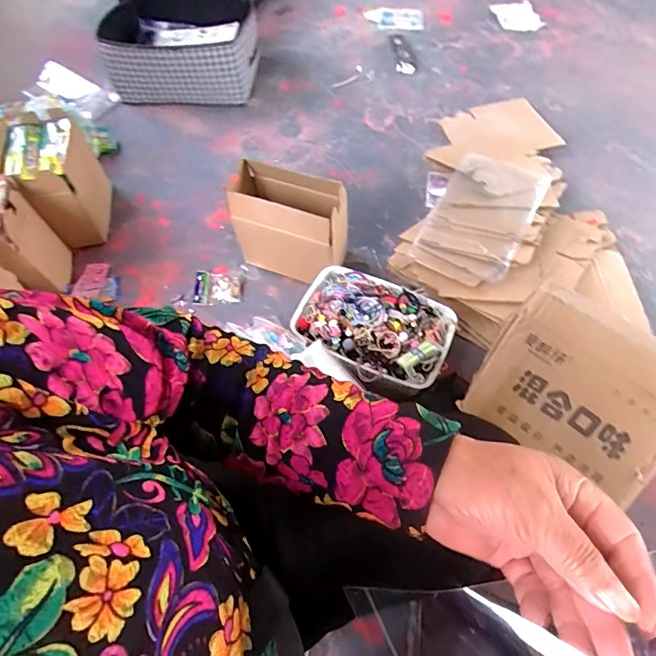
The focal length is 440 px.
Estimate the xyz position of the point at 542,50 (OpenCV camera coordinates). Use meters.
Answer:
(0.740, -0.958, 1.511)

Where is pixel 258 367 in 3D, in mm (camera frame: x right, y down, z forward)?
(-49, 27, 306)

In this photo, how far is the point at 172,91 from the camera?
1414mm

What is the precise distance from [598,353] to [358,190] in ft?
2.36

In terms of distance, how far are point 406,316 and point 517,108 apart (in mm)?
827

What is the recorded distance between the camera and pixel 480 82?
4.500 ft

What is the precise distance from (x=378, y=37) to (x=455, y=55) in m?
0.30

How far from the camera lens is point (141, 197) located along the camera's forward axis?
1.23 meters

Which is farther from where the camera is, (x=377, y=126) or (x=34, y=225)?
(x=377, y=126)

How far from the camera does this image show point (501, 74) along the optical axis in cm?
141.2

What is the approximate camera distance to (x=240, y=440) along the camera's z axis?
11.56 inches

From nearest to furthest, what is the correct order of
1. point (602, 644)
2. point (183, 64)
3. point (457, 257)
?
point (602, 644) < point (457, 257) < point (183, 64)

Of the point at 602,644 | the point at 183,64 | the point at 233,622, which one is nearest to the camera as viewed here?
the point at 602,644

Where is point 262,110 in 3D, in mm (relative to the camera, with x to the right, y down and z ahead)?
(-212, -702, 1413)

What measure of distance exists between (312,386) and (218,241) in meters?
0.91

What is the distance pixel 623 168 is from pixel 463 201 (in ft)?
1.92

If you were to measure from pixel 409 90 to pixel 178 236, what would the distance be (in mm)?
942

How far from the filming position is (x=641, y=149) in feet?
4.19

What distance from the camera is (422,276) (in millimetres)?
959

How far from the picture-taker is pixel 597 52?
149.7 cm

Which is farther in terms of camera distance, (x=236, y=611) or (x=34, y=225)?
(x=34, y=225)

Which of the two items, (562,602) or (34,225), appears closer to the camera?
(562,602)

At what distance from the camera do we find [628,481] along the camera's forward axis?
0.64m
